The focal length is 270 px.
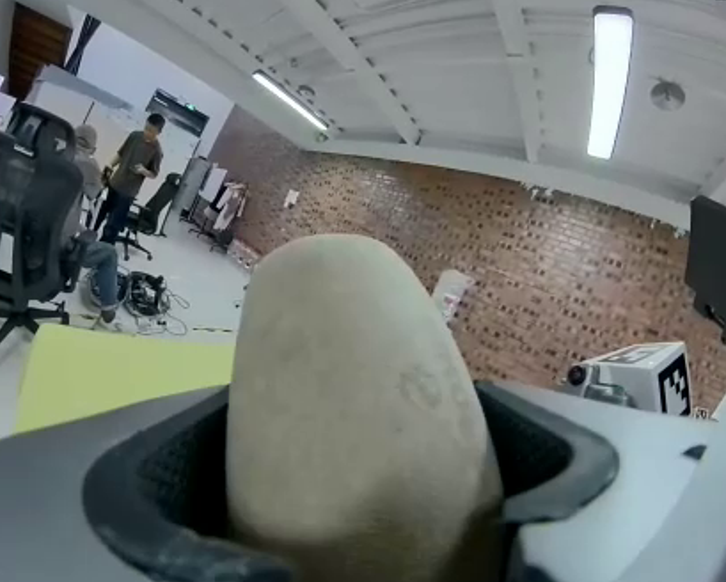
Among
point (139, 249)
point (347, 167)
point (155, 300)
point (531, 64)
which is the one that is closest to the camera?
point (531, 64)

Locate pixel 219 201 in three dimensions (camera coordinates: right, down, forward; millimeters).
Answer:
(-2913, -1764, 4789)

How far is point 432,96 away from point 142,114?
4284 millimetres

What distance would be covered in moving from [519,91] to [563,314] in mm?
1822

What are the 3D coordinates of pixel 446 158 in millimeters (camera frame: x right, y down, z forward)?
(975, -1507, 2776)

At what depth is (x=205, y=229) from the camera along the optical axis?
512.3 cm

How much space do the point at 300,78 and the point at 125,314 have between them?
3.36 meters

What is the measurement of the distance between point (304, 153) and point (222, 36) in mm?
2357

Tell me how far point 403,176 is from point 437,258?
3.846ft

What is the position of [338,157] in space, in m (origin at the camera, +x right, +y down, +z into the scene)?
(-0.383, -2.080, 3.814)

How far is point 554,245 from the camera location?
208.2 cm

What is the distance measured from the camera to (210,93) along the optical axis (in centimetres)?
539.7

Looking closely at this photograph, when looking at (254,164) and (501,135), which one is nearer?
(501,135)

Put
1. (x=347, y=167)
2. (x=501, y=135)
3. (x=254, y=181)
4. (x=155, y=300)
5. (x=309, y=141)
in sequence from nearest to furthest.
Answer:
(x=155, y=300) → (x=501, y=135) → (x=347, y=167) → (x=309, y=141) → (x=254, y=181)

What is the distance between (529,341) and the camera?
212.3 centimetres

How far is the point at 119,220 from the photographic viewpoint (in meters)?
1.93

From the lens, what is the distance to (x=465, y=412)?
0.293 feet

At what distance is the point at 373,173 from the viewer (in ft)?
11.07

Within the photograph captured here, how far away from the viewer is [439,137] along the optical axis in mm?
2907

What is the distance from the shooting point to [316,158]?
4072 millimetres

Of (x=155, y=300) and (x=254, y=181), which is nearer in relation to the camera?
(x=155, y=300)

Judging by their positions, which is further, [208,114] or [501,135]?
[208,114]

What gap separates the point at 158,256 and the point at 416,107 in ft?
12.26
